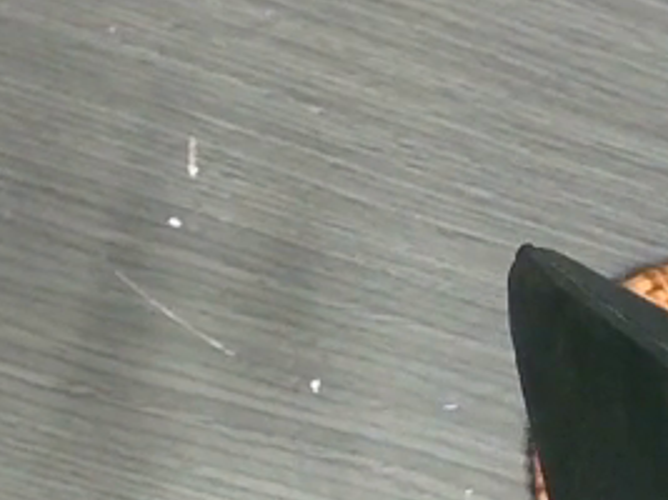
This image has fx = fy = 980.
what's the real distance point (516, 401) to point (51, 483)

12.2 cm

Guess how far point (416, 433) is from the lens.

26.3 cm

What's the z-distance of point (516, 401) from the camera?

27.1 cm

Can you estimate how far point (38, 56) is from point (93, 56)?

1.4 cm

Does point (76, 356) sit beyond the 60 cm mark from the camera? True or false?

false

What's the range from the camera to point (51, 483)?

24.0 cm

how far between point (76, 356) and point (374, 131)

9.8 cm

